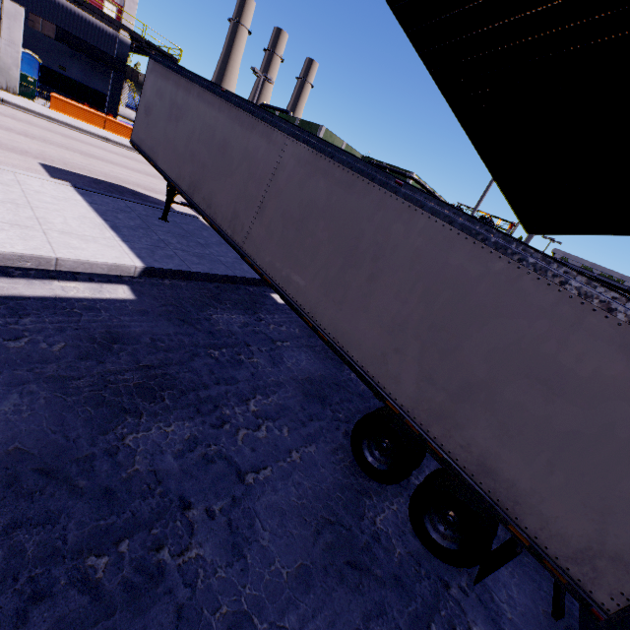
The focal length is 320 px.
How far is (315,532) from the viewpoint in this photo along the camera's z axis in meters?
3.94

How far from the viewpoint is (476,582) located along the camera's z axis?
4074 millimetres

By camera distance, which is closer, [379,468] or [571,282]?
[571,282]

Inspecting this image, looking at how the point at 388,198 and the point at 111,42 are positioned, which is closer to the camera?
the point at 388,198

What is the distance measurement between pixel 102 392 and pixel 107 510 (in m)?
1.60

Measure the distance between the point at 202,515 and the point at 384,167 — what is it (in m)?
82.0

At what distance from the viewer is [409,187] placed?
15.2 feet

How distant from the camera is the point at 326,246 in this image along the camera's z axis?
5.54m

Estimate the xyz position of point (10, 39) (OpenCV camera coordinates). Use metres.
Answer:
(-18.54, -16.75, 19.17)

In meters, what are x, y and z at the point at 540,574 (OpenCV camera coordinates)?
(3.65, 4.19, 5.09)

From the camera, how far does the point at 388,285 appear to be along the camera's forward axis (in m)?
4.80

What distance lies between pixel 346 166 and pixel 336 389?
439cm

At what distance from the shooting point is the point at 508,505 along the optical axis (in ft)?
12.5

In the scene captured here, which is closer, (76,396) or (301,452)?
(76,396)

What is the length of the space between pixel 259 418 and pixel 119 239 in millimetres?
5269

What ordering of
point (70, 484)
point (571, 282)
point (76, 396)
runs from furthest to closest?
point (76, 396) → point (571, 282) → point (70, 484)

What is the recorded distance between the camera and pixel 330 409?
6.15 m

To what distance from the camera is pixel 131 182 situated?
1379 cm

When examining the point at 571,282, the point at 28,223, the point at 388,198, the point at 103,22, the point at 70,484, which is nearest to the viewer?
the point at 70,484

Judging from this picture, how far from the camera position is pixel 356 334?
5.16 m

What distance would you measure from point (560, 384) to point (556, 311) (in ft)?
2.66

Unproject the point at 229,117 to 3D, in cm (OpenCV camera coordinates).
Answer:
(-197, -456, 728)

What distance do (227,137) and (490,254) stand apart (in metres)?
6.39
